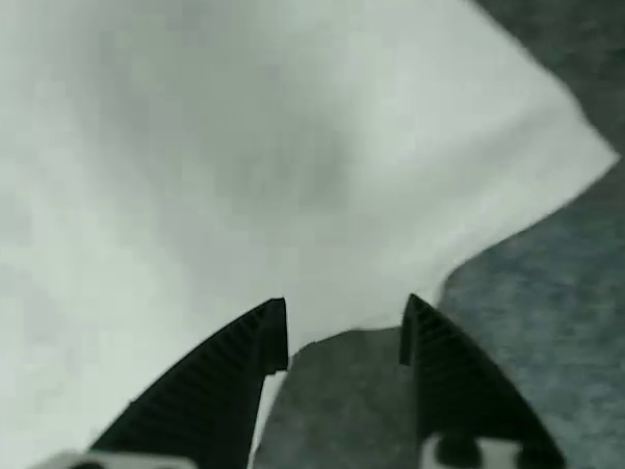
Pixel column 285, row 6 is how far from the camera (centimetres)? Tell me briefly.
The estimated depth of pixel column 285, row 6 from the camera is 16.6 cm.

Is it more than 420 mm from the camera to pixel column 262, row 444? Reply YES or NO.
NO.

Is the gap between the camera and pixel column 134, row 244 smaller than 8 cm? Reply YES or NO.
NO.

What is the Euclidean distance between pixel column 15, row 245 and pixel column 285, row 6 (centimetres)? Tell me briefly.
The estimated distance from pixel column 285, row 6 to pixel column 15, row 245 is 14.6 cm.

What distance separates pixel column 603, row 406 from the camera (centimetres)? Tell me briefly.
The distance between the lens and pixel column 603, row 406 is 19.0 cm.

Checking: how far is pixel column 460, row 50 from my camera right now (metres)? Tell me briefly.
The z-distance from the camera to pixel column 460, row 50 is 0.164 m.

